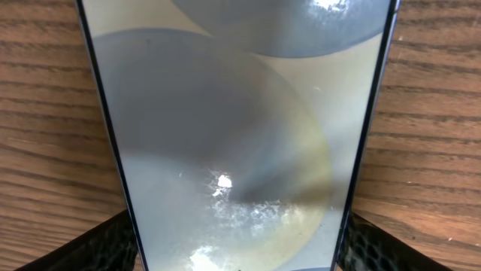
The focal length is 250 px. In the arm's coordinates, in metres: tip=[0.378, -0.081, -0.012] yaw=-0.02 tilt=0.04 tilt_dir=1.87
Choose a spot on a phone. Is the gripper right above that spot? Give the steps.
Phone: pixel (237, 80)
Spot straight below the gripper: (238, 222)
Offset right in the image ≈ 0.000 m
Offset up in the image ≈ 0.056 m
Image right, in the arm's axes = (cos(yaw), sin(yaw)) = (cos(-0.02), sin(-0.02)) = (1.000, -0.020)
Image up, in the arm's axes = (-sin(yaw), cos(yaw)) = (0.020, 1.000)
Move = offset right × image right + offset up × image up = 0.000 × (1.000, -0.020) + 0.056 × (0.020, 1.000) = (0.001, 0.056) m
Target = tip + move = (0.378, -0.081) + (0.001, 0.056) = (0.379, -0.025) m
Length of the move = √(0.001² + 0.056²) = 0.056 m
Lined up (within 0.02 m)? 0.056 ≥ 0.02, so no
